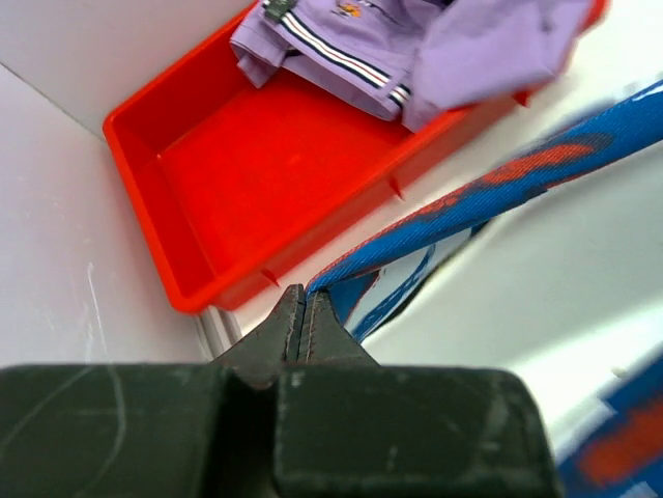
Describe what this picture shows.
A dark gripper pinches a blue and red piece of fabric above a white surface, with a red bin holding some purple clothing behind it.
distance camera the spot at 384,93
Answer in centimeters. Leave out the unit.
39.5
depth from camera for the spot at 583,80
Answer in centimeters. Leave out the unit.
37.6
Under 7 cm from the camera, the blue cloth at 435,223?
No.
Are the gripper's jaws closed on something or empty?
They are closed on a piece of fabric.
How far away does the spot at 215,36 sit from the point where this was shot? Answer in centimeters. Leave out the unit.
46.6
